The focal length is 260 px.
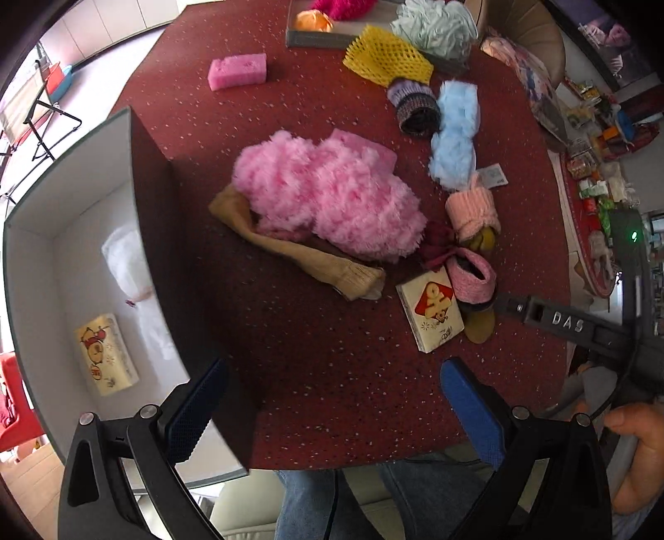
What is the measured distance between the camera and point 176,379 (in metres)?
0.20

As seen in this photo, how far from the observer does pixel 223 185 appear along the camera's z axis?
0.721 ft

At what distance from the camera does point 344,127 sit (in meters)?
0.25

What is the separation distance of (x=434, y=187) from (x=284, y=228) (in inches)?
7.26

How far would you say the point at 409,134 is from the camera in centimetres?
25.5

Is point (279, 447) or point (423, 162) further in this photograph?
point (423, 162)

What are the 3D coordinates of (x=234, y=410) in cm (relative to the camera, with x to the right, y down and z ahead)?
(-7.3, 9.2, 16.1)

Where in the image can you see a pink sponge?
[238, 71]

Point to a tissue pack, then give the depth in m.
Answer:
(429, 313), 0.227 m

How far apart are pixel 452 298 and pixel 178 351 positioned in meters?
0.23

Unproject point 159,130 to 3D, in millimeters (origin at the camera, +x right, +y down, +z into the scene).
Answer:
(-203, -178, 205)

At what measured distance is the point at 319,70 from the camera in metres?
0.24

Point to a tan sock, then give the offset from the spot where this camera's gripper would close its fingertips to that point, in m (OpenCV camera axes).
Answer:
[298,254], offset (-0.025, -0.056, 0.046)

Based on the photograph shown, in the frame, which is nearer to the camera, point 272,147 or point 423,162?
point 272,147

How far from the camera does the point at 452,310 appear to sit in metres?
0.23

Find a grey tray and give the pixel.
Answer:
(316, 39)

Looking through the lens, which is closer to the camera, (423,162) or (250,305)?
(250,305)

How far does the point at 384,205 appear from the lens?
0.18 meters

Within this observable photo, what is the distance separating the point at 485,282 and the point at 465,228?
0.06 m

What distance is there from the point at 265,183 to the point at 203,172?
0.344ft

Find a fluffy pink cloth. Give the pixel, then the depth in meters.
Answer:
(328, 195), 0.170 meters

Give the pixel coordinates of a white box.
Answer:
(83,195)

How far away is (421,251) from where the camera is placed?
0.710 feet
